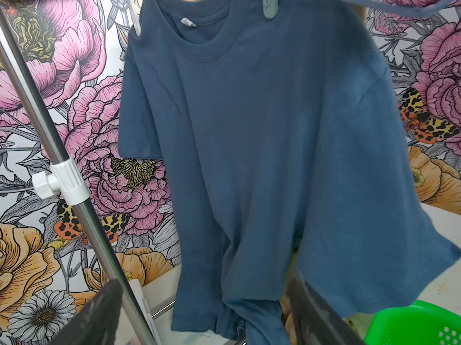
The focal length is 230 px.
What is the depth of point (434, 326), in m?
0.327
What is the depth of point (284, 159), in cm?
28.2
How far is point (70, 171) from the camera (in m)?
0.268
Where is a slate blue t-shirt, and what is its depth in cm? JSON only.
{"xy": [260, 101], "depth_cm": 29.9}
